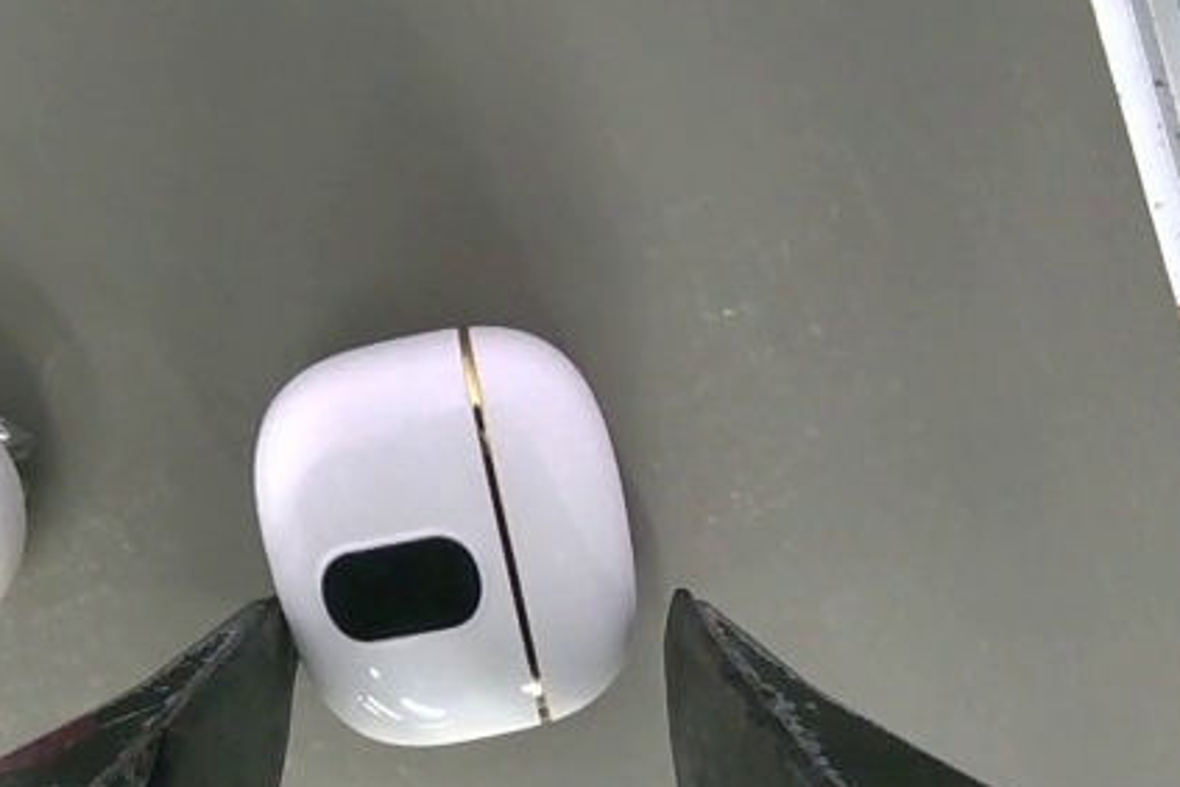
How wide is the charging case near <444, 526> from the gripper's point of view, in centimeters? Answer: 4.2 cm
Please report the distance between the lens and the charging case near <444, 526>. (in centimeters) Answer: 12.2 cm
